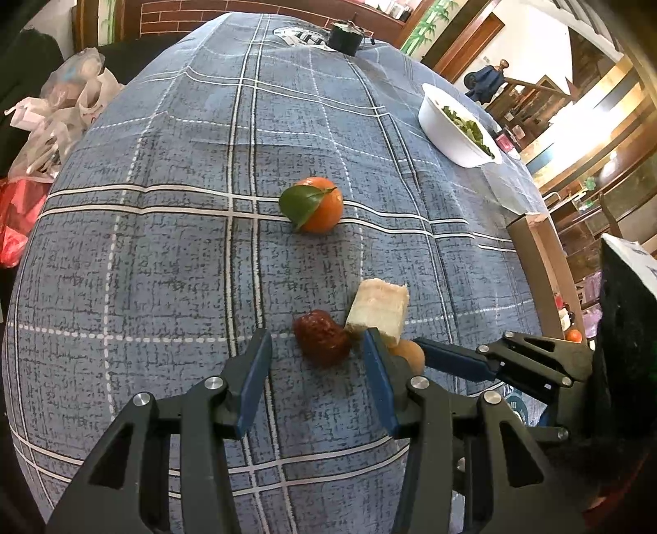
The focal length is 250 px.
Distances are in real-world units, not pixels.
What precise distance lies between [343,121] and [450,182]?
14.5cm

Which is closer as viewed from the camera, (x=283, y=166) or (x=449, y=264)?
(x=283, y=166)

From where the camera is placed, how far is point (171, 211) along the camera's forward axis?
0.125 m

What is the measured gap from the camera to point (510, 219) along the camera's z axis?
1.003ft

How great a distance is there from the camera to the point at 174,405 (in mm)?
66

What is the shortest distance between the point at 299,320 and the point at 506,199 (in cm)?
41.8

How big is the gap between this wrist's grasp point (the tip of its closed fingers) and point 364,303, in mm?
31

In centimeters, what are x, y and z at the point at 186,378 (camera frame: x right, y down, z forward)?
(-6.2, 5.2, 10.1)

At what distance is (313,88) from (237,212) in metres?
0.194

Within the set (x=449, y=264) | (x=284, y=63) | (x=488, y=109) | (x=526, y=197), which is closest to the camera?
(x=449, y=264)

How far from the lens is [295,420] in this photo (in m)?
0.114

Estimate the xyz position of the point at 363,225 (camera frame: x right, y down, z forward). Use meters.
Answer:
(0.033, -0.031, 0.175)

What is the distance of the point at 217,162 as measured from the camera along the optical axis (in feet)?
0.492

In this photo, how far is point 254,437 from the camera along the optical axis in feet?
0.335

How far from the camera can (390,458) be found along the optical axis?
119mm

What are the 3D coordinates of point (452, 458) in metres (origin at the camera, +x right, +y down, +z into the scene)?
(0.034, 0.047, 0.043)

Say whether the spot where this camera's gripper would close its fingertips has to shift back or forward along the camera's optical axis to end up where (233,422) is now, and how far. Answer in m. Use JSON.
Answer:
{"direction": "back", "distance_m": 0.068}

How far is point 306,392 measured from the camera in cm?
12.2

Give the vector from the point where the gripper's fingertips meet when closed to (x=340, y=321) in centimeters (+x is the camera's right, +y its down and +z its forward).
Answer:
(1.4, -0.5, 1.3)

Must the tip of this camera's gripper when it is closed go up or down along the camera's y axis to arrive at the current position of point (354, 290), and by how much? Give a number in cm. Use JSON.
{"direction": "up", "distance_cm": 2.2}

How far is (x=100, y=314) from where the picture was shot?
0.092m

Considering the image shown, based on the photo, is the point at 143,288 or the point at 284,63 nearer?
the point at 143,288

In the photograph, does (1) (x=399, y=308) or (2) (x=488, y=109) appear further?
(2) (x=488, y=109)

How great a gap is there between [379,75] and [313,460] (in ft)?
1.618

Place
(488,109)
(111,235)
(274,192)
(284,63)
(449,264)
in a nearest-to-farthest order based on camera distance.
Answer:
(111,235), (274,192), (449,264), (284,63), (488,109)

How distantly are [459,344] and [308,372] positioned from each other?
0.126m

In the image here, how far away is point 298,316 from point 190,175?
109mm
